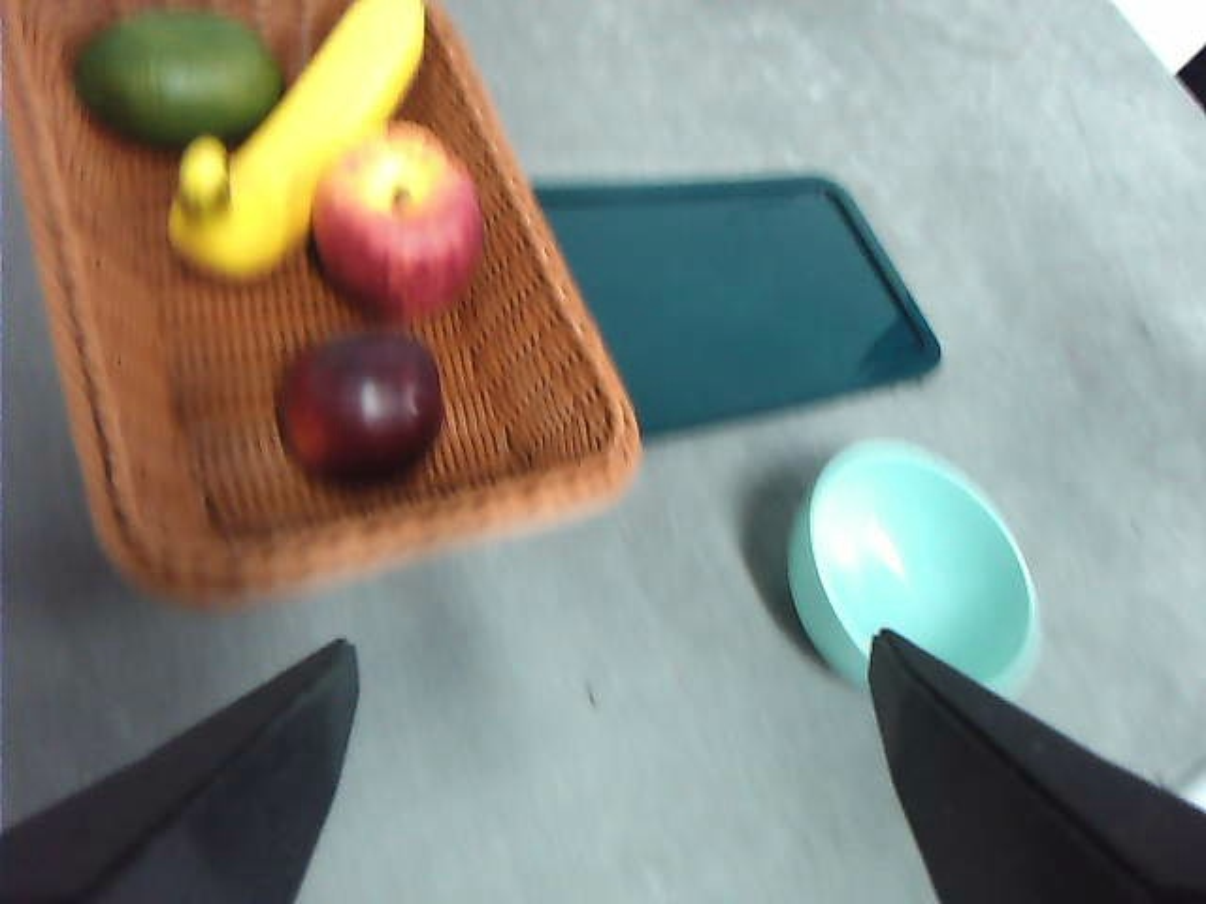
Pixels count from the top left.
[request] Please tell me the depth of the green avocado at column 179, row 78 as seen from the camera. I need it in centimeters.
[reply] About 36.8 cm
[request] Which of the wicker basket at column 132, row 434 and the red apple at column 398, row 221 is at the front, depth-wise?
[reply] The wicker basket
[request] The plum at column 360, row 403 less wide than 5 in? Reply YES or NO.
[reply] YES
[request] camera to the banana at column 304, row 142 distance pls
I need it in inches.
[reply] About 14.5 in
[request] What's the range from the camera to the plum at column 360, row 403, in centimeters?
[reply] About 31.9 cm
